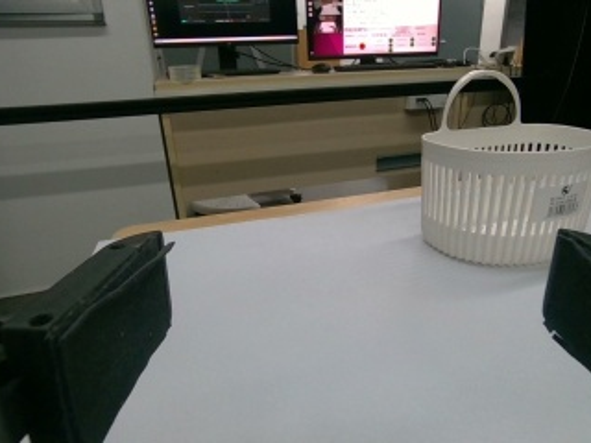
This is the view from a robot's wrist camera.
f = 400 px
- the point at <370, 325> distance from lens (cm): 27.3
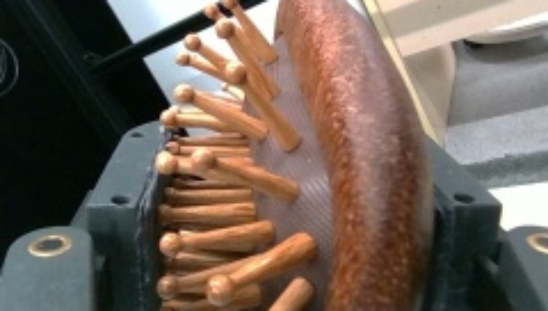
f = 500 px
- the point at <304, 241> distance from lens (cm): 8.2
